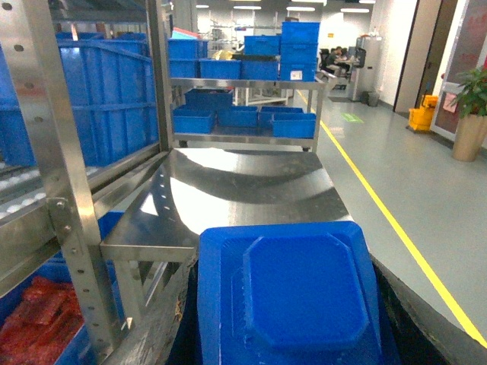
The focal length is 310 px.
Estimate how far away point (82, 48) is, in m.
0.785
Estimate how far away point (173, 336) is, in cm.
6.5
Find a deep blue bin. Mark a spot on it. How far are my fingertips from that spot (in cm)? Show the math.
Where the fingertips would meet: pixel (276, 258), depth ≈ 10.0 cm
Deep blue bin: pixel (288, 296), depth ≈ 6.7 cm
Forward = object depth - fingertip depth = 6.7 - 10.0 = -3.3 cm
Right of the fingertips ≈ 0.0 cm
Down from the fingertips ≈ 0.1 cm
Distance = √(forward² + right² + down²) = √((-3.3)² + 0.0² + 0.1²) = 3.3 cm
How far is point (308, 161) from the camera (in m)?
1.088
